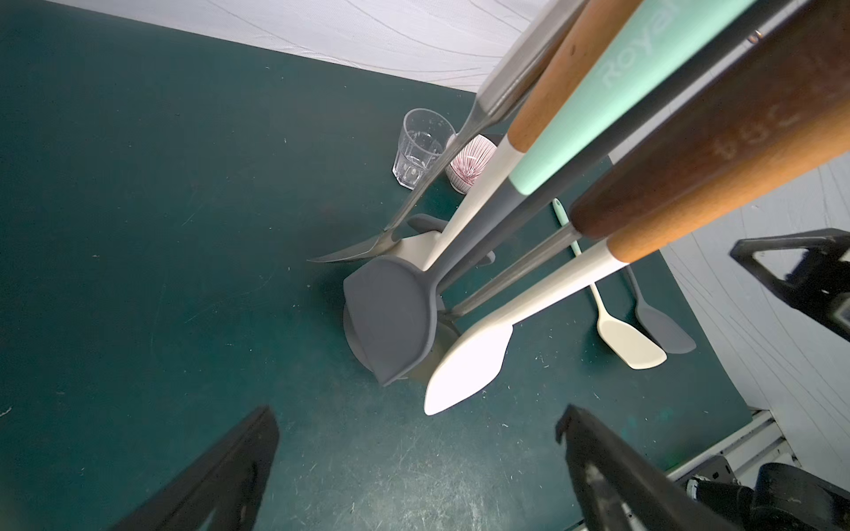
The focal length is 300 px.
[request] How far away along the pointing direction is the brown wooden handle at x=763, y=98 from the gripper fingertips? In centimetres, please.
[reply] The brown wooden handle at x=763, y=98 lies ahead of the gripper tips, along the gripper axis, by 1.1 cm.
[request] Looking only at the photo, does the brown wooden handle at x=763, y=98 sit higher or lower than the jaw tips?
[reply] The brown wooden handle at x=763, y=98 is higher in the photo.
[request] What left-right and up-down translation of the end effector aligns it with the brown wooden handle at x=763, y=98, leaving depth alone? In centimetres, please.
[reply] Lining the jaws up with the brown wooden handle at x=763, y=98 requires a translation of 7.6 cm to the right and 8.8 cm up.
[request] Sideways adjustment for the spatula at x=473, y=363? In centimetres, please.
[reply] Lining my fingers up with the spatula at x=473, y=363 takes a sideways move of 4.4 cm to the right.
